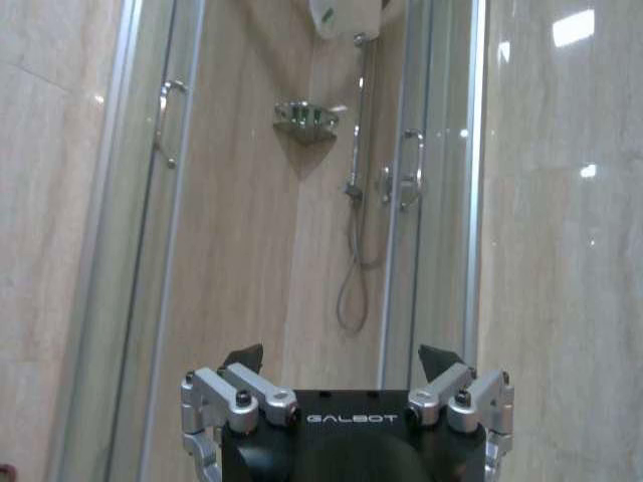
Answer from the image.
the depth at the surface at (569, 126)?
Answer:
0.937 metres
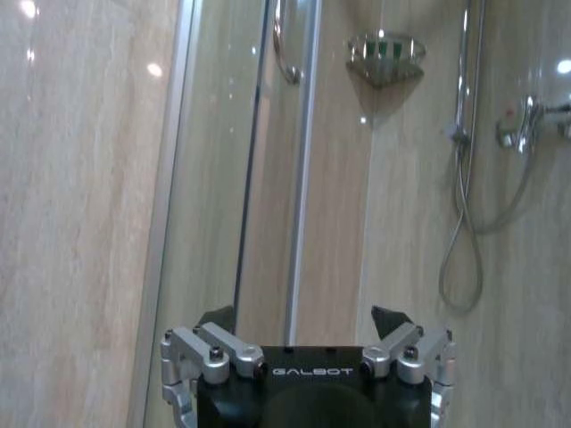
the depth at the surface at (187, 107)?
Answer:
0.730 metres
